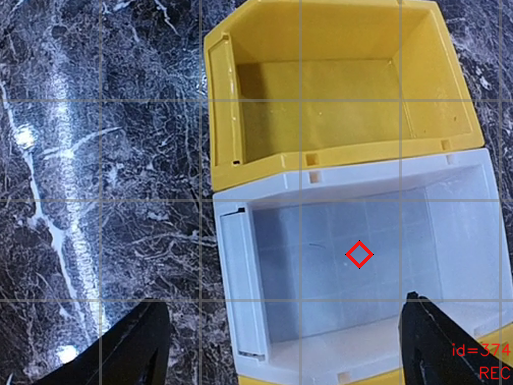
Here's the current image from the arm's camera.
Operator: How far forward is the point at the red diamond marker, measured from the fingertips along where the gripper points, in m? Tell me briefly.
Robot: About 0.128 m.
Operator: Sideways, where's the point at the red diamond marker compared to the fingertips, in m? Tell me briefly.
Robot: Estimate: 0.057 m right.
